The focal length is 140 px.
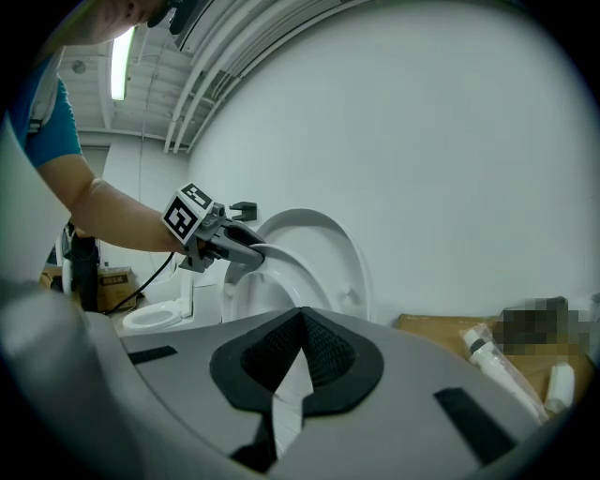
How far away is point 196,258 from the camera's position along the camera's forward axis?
0.709ft

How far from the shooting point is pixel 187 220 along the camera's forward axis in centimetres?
18.4

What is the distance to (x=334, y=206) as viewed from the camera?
1.694 feet

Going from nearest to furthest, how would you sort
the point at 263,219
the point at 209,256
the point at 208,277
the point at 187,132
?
the point at 209,256 → the point at 263,219 → the point at 208,277 → the point at 187,132

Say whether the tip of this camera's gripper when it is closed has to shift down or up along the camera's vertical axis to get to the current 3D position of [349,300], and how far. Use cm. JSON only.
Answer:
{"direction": "down", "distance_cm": 6.5}

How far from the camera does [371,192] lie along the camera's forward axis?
17.08 inches

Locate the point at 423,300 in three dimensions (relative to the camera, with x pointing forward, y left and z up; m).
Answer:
(0.341, -0.375, -0.193)

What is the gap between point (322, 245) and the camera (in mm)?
299

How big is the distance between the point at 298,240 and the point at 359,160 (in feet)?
1.22

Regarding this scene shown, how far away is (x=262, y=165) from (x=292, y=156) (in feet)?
0.71

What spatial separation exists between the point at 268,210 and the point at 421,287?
0.73 meters

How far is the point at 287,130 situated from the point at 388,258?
0.75 m

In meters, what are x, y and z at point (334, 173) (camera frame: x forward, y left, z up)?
(0.509, -0.122, 0.247)

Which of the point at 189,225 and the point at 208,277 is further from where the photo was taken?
the point at 208,277

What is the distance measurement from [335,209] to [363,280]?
0.34 meters

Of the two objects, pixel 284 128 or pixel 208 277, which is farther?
pixel 208 277

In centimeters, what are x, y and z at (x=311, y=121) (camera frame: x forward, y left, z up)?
(55.0, -4.4, 54.5)

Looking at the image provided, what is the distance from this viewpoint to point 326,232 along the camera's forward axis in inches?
11.66

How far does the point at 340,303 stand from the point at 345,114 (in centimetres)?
66.9

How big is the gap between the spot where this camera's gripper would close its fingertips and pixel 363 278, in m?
0.17

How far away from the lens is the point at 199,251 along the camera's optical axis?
21.4 centimetres

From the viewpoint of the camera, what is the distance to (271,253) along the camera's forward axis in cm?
25.5

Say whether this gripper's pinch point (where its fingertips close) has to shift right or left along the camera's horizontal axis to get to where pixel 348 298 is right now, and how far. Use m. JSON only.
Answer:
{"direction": "right", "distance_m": 0.095}

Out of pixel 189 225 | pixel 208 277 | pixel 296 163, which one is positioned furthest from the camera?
pixel 208 277

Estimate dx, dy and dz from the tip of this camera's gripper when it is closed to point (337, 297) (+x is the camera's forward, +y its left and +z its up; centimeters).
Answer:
(15.9, -7.6, -6.4)

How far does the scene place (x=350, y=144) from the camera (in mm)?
462
